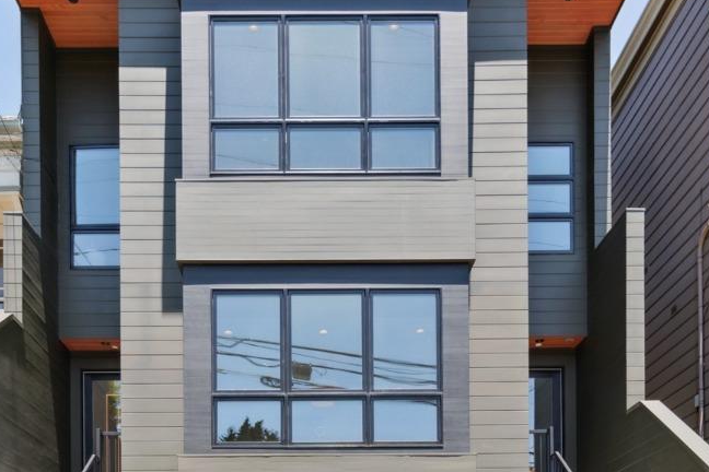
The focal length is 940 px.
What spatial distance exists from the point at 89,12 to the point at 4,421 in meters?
5.19

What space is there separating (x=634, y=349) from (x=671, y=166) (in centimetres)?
311

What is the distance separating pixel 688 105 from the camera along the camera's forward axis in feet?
39.6

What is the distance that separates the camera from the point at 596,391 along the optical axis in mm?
11798

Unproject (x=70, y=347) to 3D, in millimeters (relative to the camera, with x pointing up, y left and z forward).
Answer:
(-1466, 3707, 12009)

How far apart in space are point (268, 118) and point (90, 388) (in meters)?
4.66

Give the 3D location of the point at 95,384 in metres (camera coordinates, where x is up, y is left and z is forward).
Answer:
(-1.99, 3.47, 12.31)

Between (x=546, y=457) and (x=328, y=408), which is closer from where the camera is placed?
(x=328, y=408)

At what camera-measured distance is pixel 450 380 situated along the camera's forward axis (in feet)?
32.1

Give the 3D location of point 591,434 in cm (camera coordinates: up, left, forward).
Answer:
(-254, -301, 1194)

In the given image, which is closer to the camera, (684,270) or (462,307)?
(462,307)

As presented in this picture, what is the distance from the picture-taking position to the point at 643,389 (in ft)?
35.8

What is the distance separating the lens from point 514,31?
11152 mm

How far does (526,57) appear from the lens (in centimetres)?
1166

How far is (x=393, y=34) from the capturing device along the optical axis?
1039 centimetres

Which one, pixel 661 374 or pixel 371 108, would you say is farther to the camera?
pixel 661 374

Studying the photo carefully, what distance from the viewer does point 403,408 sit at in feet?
32.1

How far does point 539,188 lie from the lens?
1272 cm

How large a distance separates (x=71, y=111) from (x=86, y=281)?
228 centimetres

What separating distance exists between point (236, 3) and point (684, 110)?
5876 millimetres

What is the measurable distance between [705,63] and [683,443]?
4.74 meters
